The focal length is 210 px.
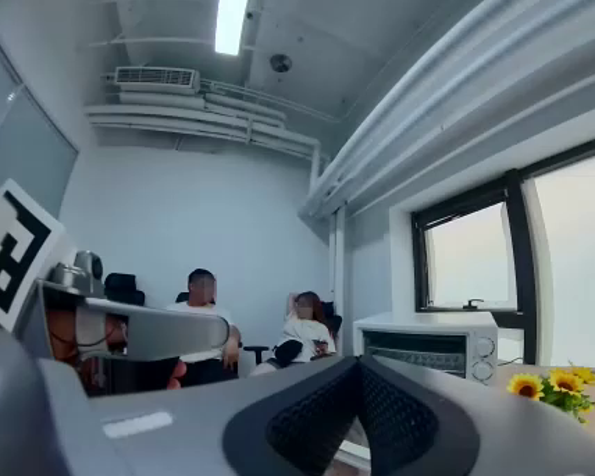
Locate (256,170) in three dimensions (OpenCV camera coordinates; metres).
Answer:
(-0.509, -0.803, 2.548)

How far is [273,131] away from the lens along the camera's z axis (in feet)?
7.238

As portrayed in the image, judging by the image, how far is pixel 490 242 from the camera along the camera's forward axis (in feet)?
3.156

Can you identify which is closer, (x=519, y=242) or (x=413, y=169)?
(x=519, y=242)

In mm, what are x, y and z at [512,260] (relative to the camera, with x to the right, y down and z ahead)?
(1206, 120, 784)

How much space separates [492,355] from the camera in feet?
0.990

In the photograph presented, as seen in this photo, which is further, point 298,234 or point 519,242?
point 298,234

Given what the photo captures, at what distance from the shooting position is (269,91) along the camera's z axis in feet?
7.212

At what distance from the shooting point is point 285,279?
2310 mm

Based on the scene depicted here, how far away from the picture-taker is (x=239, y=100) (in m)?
2.047

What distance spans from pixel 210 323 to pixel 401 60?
7.642 feet

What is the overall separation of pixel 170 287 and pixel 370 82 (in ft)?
9.413

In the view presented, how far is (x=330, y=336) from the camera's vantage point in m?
1.570

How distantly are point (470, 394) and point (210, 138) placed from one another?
3000 millimetres

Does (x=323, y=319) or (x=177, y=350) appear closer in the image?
(x=177, y=350)

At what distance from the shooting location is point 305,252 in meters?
2.452

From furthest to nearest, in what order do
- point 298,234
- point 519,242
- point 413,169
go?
point 298,234, point 413,169, point 519,242

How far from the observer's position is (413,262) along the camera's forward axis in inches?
61.34

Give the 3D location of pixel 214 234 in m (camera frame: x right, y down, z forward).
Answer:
(-0.870, -0.040, 2.248)

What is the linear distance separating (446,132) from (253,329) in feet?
7.646

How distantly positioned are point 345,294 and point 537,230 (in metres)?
1.867

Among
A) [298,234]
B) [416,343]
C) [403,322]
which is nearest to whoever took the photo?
[416,343]

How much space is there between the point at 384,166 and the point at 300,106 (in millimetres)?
1385
